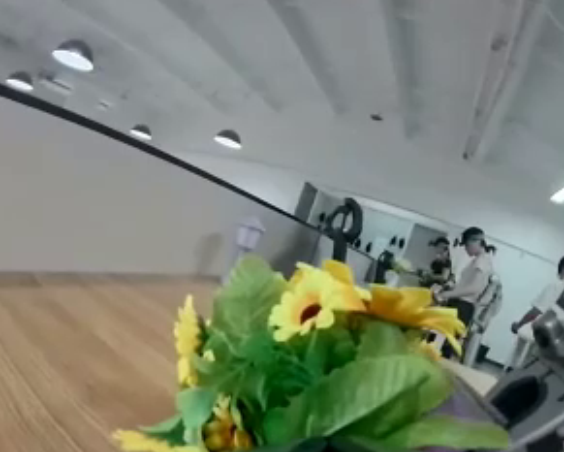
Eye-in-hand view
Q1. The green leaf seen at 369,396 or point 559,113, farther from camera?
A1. point 559,113

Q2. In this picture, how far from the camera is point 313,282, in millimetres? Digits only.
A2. 131

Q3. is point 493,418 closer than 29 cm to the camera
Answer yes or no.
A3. Yes.

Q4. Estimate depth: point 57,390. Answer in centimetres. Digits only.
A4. 18.1

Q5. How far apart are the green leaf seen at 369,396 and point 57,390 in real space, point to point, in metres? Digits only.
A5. 0.237

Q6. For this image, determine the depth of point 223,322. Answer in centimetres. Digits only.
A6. 13.2

